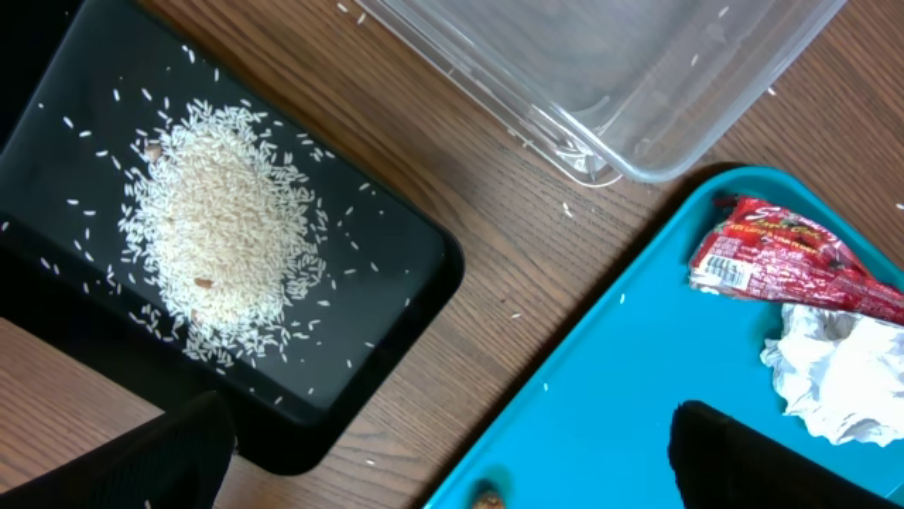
Operator: For the teal tray seen at <660, 348>, the stationary target, which direction must the shallow black rectangular tray seen at <120, 51> be moved horizontally in the image?
Robot: right
Operator: In the picture, would the tissue be moved right or left to get to the shallow black rectangular tray seen at <120, 51>?
Robot: left
Operator: which direction does the red snack wrapper need to be dragged to reach the shallow black rectangular tray seen at <120, 51>, right or left?
Robot: left
Operator: Taking the red snack wrapper as the starting point, is the tissue up or down in the frame?
Robot: down
Operator: With a forward move of 0.098m, do the fingertips end up beyond where they'd be level with the shallow black rectangular tray seen at <120, 51>? (yes/no)
Robot: no
Operator: Moving 0.06m along the pointing direction, do the gripper's fingertips overshoot the tissue? (yes/no)
Robot: no
